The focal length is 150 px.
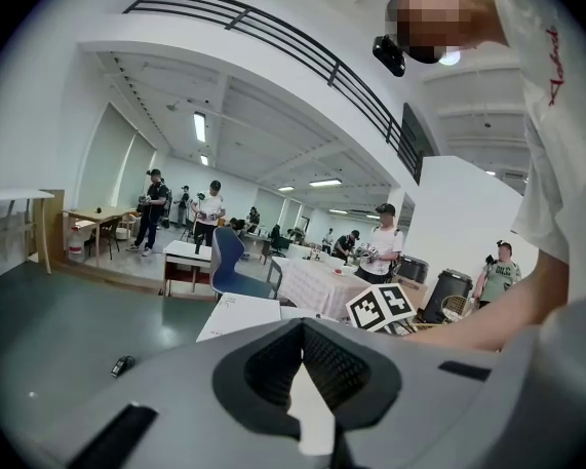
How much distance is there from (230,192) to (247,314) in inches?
224.01

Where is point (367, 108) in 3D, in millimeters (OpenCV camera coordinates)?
(1234, -2178, 2071)

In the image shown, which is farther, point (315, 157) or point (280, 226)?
point (280, 226)

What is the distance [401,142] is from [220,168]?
5.50 m

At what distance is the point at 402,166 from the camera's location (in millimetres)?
2535

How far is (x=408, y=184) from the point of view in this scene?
109.06 inches

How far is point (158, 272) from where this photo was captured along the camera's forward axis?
1922 millimetres

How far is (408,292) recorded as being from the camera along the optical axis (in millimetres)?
2092

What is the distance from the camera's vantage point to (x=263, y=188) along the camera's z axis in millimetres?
5378

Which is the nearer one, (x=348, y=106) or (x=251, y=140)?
(x=348, y=106)

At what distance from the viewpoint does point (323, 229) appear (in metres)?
6.15

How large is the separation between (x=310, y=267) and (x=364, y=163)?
8.713 feet

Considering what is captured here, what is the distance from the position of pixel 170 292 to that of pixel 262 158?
12.848 ft

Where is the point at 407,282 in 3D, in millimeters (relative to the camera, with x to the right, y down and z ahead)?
(1935, 801, 2151)

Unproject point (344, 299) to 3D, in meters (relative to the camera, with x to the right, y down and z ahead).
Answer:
(0.402, 0.510, 1.118)

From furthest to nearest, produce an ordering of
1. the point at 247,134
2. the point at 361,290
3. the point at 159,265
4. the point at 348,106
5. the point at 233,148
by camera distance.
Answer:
the point at 233,148 → the point at 247,134 → the point at 159,265 → the point at 348,106 → the point at 361,290

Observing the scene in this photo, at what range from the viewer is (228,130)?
297.4 centimetres

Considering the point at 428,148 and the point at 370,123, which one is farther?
the point at 428,148

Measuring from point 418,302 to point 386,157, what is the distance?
2476mm

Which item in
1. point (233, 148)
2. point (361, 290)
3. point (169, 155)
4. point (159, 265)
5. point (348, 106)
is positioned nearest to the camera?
point (361, 290)

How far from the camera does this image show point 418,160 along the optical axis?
314.9 centimetres

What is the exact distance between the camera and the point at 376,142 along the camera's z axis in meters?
2.04

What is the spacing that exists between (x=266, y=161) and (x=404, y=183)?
3.63 metres
